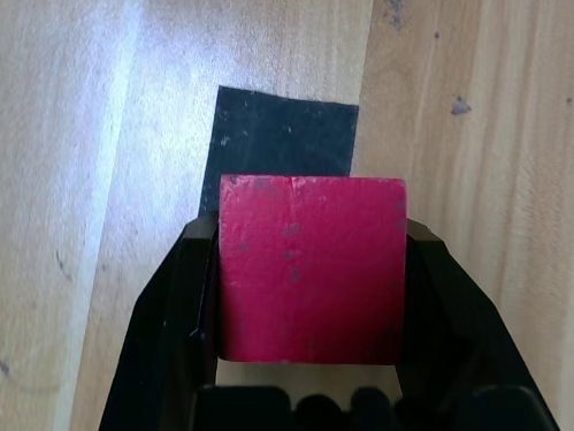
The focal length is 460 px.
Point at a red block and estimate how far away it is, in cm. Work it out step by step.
Pixel: (314, 246)
Endpoints: (219, 268), (403, 272)
Size in the image = √((403 - 219)² + (272 - 268)²) = 184 px
Actual size ≈ 4.2 cm
Distance from the camera = focal length × actual size / size in the image = 460 × 4.2 / 184 = 10.5 cm
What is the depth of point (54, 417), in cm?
15.3
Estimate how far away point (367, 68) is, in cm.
16.0
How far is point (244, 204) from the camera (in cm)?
10.3
